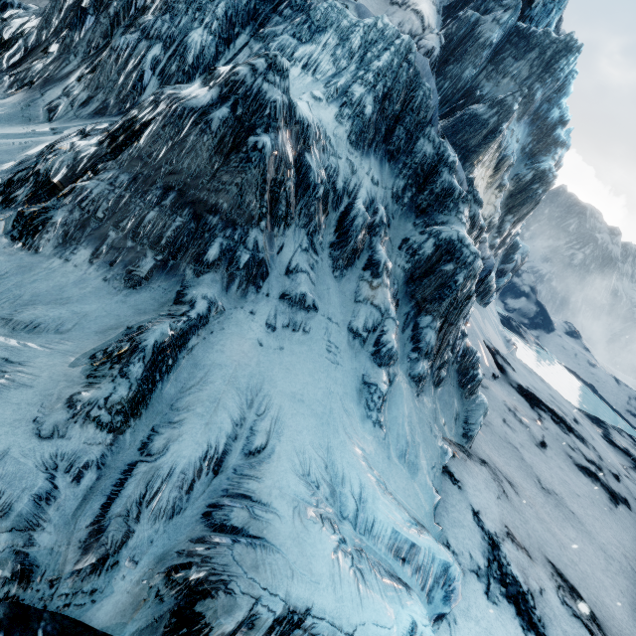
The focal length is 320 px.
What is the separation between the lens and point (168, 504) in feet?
7.86

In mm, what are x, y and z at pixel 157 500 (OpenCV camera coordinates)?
(-1193, 1355, 2363)

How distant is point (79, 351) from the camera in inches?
105

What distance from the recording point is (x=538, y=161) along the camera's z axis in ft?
64.6

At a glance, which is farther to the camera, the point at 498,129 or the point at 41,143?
the point at 498,129

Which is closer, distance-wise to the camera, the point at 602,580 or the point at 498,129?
the point at 602,580

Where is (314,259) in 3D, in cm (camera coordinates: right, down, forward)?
(-5, -83, 453)

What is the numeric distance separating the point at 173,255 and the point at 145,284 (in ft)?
1.33

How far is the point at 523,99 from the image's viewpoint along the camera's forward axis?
17.9m

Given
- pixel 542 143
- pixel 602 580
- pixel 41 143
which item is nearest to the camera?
pixel 41 143

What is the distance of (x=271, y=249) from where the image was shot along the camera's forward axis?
13.1ft

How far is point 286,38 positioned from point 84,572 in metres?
7.23

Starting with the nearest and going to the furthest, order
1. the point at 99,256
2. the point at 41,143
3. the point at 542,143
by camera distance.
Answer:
the point at 99,256 → the point at 41,143 → the point at 542,143

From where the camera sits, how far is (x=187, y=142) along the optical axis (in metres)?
3.25

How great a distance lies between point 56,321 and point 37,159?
7.93 ft

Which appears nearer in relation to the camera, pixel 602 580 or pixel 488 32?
pixel 602 580

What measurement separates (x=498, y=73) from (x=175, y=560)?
24.5 meters

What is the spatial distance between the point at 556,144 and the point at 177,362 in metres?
25.5

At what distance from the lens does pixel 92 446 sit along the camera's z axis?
227 centimetres

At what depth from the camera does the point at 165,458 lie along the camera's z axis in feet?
8.14

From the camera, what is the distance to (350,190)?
17.2 feet

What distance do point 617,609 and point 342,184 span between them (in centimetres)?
902

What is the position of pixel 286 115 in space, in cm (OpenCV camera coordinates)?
(-37, -236, 371)
